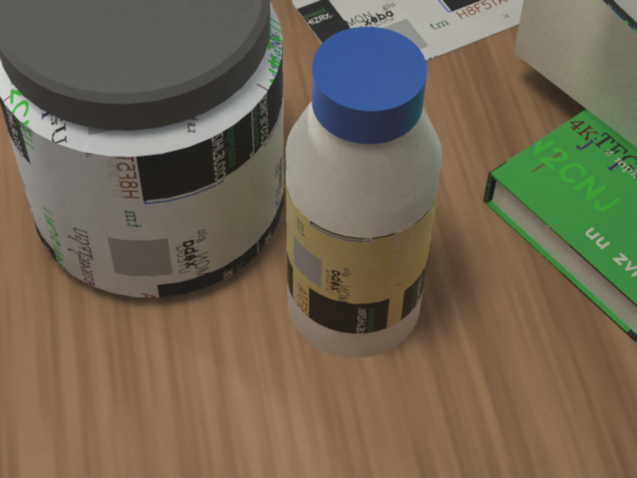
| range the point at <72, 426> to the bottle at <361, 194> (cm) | 12.2 |
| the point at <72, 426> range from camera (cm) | 38.8 |
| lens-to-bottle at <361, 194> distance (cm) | 33.8 |
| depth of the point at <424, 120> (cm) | 34.1 |
